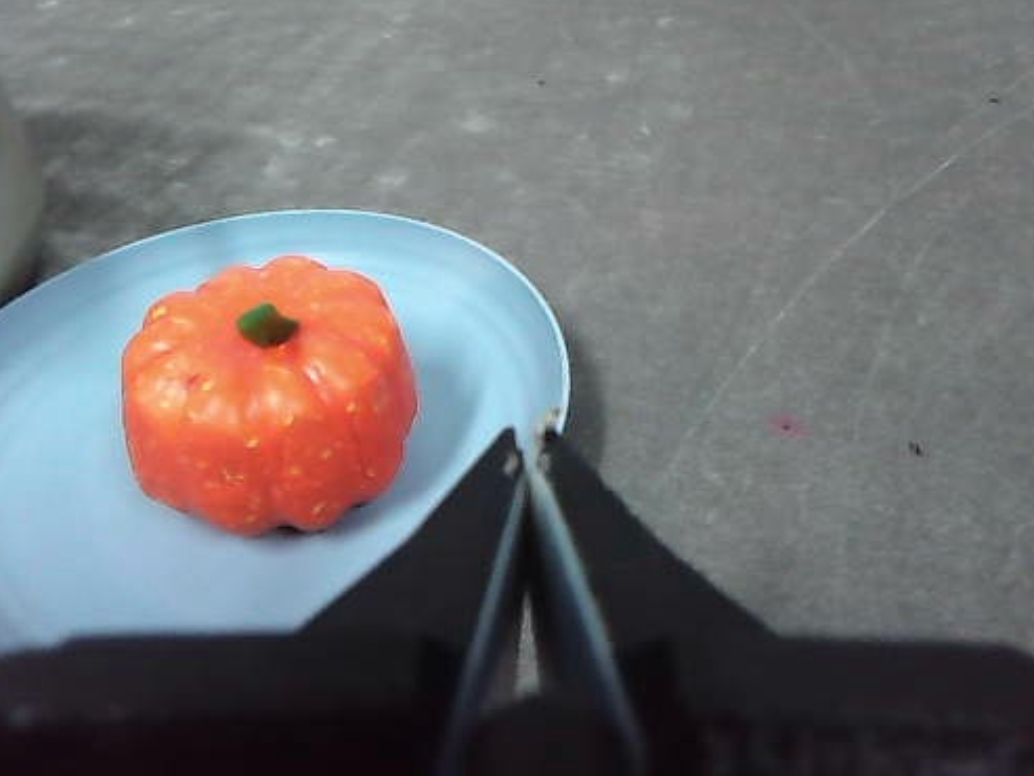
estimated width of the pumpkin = 7.6 cm
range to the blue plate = 26.9 cm
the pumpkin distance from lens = 24.0 cm
